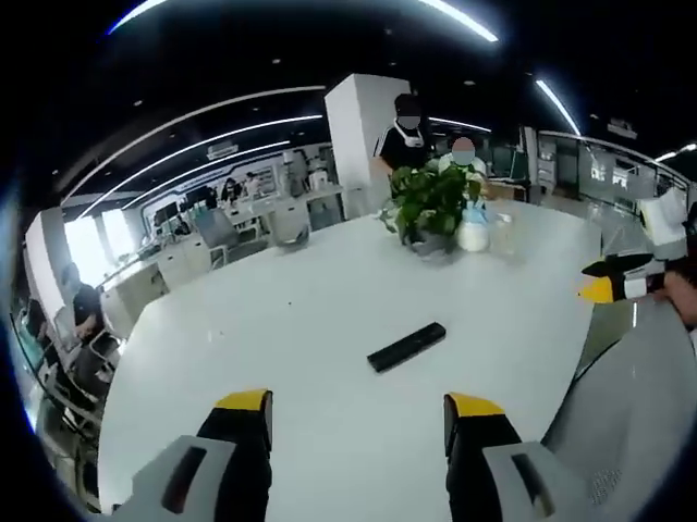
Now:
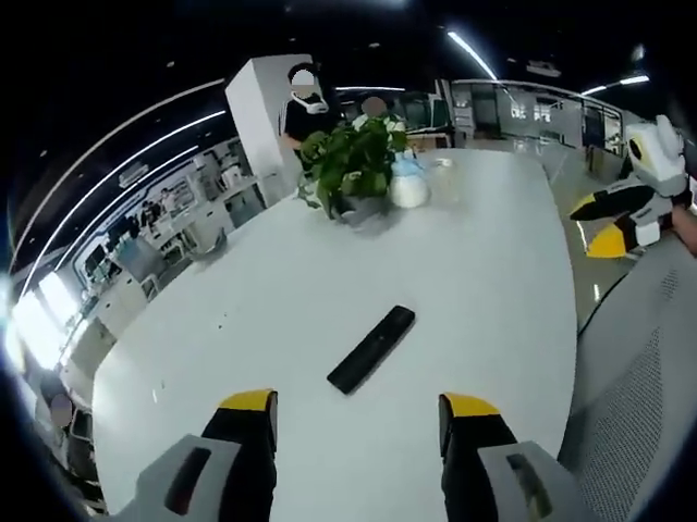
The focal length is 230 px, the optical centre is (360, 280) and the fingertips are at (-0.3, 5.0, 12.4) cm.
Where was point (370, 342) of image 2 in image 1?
[408, 341]
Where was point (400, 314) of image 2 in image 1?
[435, 329]
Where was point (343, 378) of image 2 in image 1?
[380, 360]
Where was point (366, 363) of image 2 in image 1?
[400, 354]
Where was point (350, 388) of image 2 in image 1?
[382, 368]
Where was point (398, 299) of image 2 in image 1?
[437, 317]
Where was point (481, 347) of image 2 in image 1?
[491, 367]
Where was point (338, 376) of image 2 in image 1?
[376, 358]
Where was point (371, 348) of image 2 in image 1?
[407, 345]
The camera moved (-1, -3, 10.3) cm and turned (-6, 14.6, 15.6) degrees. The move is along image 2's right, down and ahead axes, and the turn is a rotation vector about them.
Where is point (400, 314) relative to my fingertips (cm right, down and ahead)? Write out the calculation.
Match in image 1: (435, 329)
Lens distortion: small
With the camera's turn undone = (435, 329) rotated by (6, -14.6, -15.6) degrees = (380, 290)
Disparity in y = 290 - 314 = -24 px
Pixels from centre = 290 - 280 = 10 px
Depth = (focal length × move down - pixels from centre × move ahead) / disparity = (230 × (-3) - 10 × 10.3) / (-24) = (-690 - 103) / (-24) = -793 / (-24) = 33.0 cm
Right of the camera ≈ 5.8 cm
Down from the camera ≈ 5.1 cm
Offset = (right, down, depth) - fingertips = (5.8, 5.1, 33.0) - (-0.3, 5.0, 12.4) = (6.1, 0.1, 20.6) cm
Between the fingers? no
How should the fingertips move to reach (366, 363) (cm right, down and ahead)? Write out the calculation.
Match in image 1: (400, 354)
Lens distortion: small
With the camera's turn undone = (400, 354) rotated by (6, -14.6, -15.6) degrees = (356, 322)
Disparity in y = 322 - 363 = -41 px
Pixels from centre = 322 - 280 = 42 px
Depth = (focal length × move down - pixels from centre × move ahead) / disparity = (230 × (-3) - 42 × 10.3) / (-41) = (-690 - 432.6) / (-41) = -1122.6 / (-41) = 27.4 cm
Right of the camera ≈ 0.8 cm
Down from the camera ≈ 10.4 cm
Offset = (right, down, depth) - fingertips = (0.8, 10.4, 27.4) - (-0.3, 5.0, 12.4) = (1.1, 5.4, 15.0) cm
Between the fingers? no
